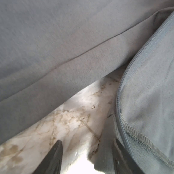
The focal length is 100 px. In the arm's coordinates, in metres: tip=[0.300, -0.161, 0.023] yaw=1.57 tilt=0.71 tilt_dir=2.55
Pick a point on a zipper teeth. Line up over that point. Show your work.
Zipper teeth: pixel (121, 87)
Spot straight below the gripper: (80, 141)
Error right in the picture ≈ 0.038 m
Error up in the picture ≈ 0.053 m
Picture right, in the arm's axes = (cos(yaw), sin(yaw)) = (cos(1.57), sin(1.57)) = (0.001, 1.000)
Picture up, in the arm's axes = (-sin(yaw), cos(yaw)) = (-1.000, 0.001)
Move = error right * picture right + error up * picture up = 0.038 * (0.001, 1.000) + 0.053 * (-1.000, 0.001) = (-0.053, 0.038) m
Target = tip + move = (0.300, -0.161) + (-0.053, 0.038) = (0.247, -0.123) m
Distance to move = sqrt((-0.053)^2 + 0.038^2) = 0.065 m
Lined up to begin with (within 0.02 m)? 0.065 >= 0.02, so no
